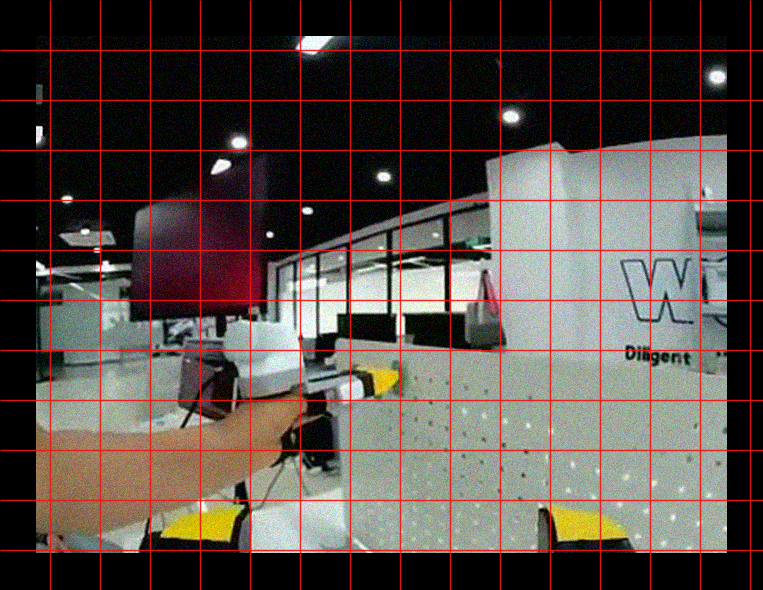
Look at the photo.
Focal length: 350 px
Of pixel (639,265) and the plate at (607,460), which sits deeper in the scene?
Pixel (639,265).
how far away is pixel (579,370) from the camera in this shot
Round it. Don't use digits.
Twenty-five centimetres.
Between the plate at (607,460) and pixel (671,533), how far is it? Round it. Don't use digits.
Nine centimetres.
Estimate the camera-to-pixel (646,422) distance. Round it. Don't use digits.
Twenty centimetres.
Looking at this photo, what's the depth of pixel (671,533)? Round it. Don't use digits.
Fifteen centimetres.
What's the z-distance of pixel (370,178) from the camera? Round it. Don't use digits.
Four hundred twenty-five centimetres.
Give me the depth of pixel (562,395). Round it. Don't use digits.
Twenty-six centimetres.
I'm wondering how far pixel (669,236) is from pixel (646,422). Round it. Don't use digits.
Two hundred fifty-five centimetres.
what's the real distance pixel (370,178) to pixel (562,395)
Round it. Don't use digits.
Four hundred twenty-nine centimetres.
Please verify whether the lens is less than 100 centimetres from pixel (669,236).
No.
